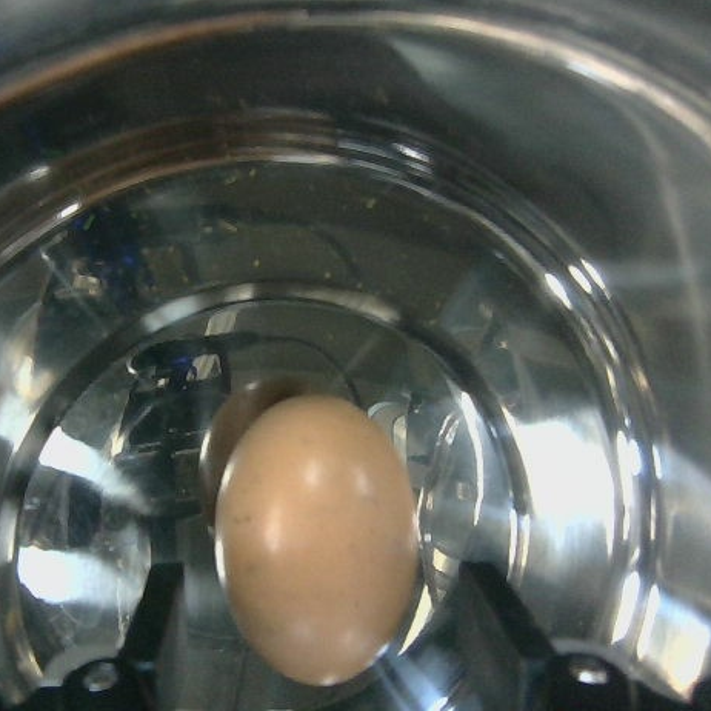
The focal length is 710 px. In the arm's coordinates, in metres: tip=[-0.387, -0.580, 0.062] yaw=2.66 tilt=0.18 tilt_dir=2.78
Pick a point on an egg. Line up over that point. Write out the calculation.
Egg: at (317, 534)
Where the gripper would land: (320, 599)
Error right in the image ≈ -0.007 m
Error up in the image ≈ 0.024 m
Image right, in the arm's axes = (cos(yaw), sin(yaw)) = (cos(2.66), sin(2.66)) = (-0.886, 0.463)
Image up, in the arm's axes = (-sin(yaw), cos(yaw)) = (-0.463, -0.886)
Move = error right × image right + error up × image up = -0.007 × (-0.886, 0.463) + 0.024 × (-0.463, -0.886) = (-0.005, -0.025) m
Goal = tip + move = (-0.387, -0.580) + (-0.005, -0.025) = (-0.392, -0.605) m
Length of the move = √((-0.005)² + (-0.025)²) = 0.025 m
Lined up already (within 0.02 m)? 0.025 ≥ 0.02, so no
